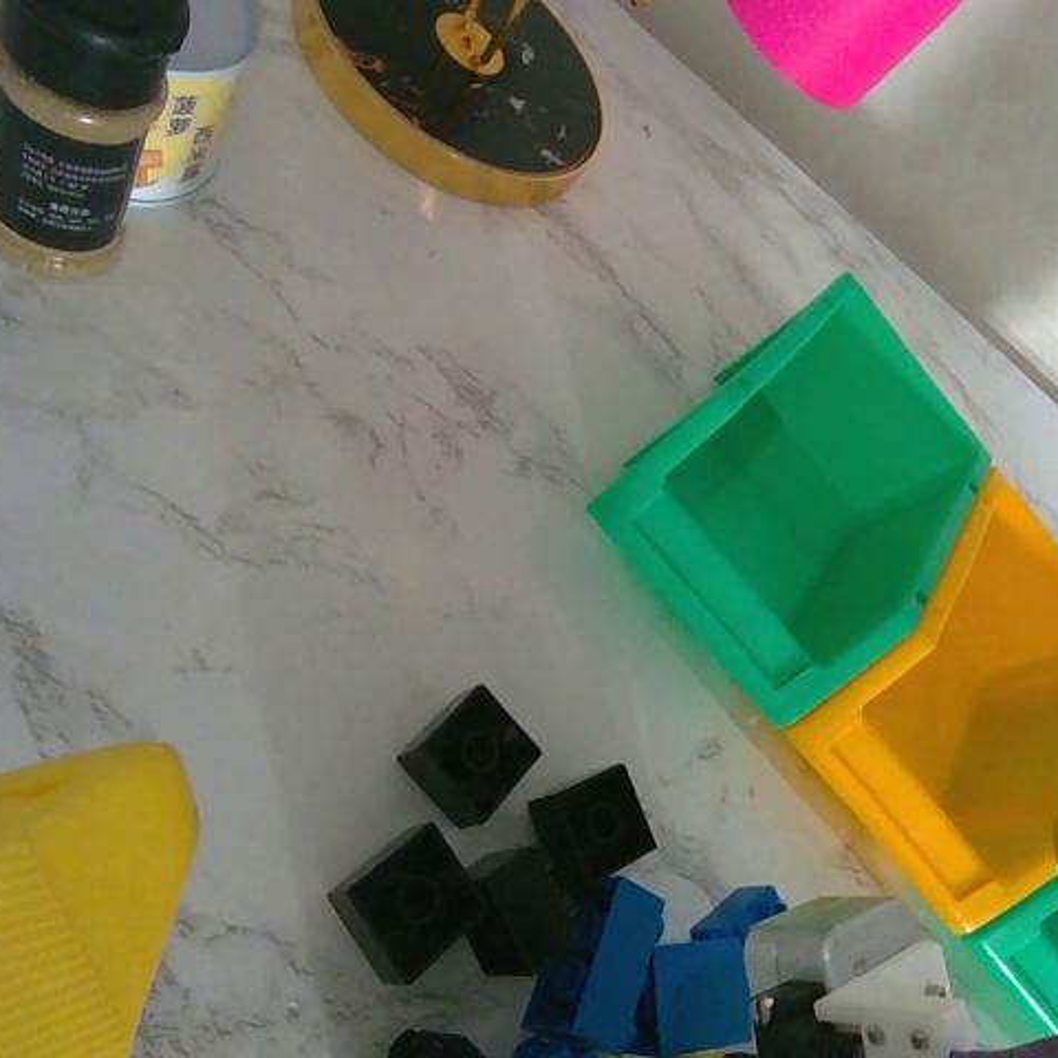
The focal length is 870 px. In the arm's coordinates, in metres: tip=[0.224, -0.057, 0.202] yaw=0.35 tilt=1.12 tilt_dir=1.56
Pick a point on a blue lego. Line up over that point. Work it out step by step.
Blue lego: at (587, 990)
Spot straight below the gripper: (210, 892)
Offset right in the image ≈ 0.105 m
Offset up in the image ≈ -0.022 m
Image right, in the arm's axes = (cos(yaw), sin(yaw)) = (cos(0.35), sin(0.35)) = (0.939, 0.343)
Image up, in the arm's axes = (-sin(yaw), cos(yaw)) = (-0.343, 0.939)
Move = offset right × image right + offset up × image up = 0.105 × (0.939, 0.343) + (-0.022) × (-0.343, 0.939) = (0.106, 0.015) m
Target = tip + move = (0.224, -0.057) + (0.106, 0.015) = (0.330, -0.042) m
Distance to move = √(0.106² + 0.015²) = 0.107 m
Lined up before moving (within 0.02 m)? 0.107 ≥ 0.02, so no
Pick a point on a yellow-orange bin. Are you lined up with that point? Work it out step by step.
Yellow-orange bin: at (955, 748)
Spot straight below the gripper: (210, 892)
Offset right in the image ≈ 0.345 m
Offset up in the image ≈ 0.089 m
Image right, in the arm's axes = (cos(yaw), sin(yaw)) = (cos(0.35), sin(0.35)) = (0.939, 0.343)
Image up, in the arm's axes = (-sin(yaw), cos(yaw)) = (-0.343, 0.939)
Move = offset right × image right + offset up × image up = 0.345 × (0.939, 0.343) + 0.089 × (-0.343, 0.939) = (0.293, 0.202) m
Target = tip + move = (0.224, -0.057) + (0.293, 0.202) = (0.517, 0.145) m
Distance to move = √(0.293² + 0.202²) = 0.356 m
Lined up (within 0.02 m)? 0.356 ≥ 0.02, so no
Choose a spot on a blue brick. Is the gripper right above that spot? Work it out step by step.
Blue brick: at (699, 979)
Spot straight below the gripper: (210, 892)
Offset right in the image ≈ 0.148 m
Offset up in the image ≈ -0.019 m
Image right, in the arm's axes = (cos(yaw), sin(yaw)) = (cos(0.35), sin(0.35)) = (0.939, 0.343)
Image up, in the arm's axes = (-sin(yaw), cos(yaw)) = (-0.343, 0.939)
Move = offset right × image right + offset up × image up = 0.148 × (0.939, 0.343) + (-0.019) × (-0.343, 0.939) = (0.145, 0.033) m
Target = tip + move = (0.224, -0.057) + (0.145, 0.033) = (0.369, -0.024) m
Distance to move = √(0.145² + 0.033²) = 0.149 m
Lined up (within 0.02 m)? 0.149 ≥ 0.02, so no
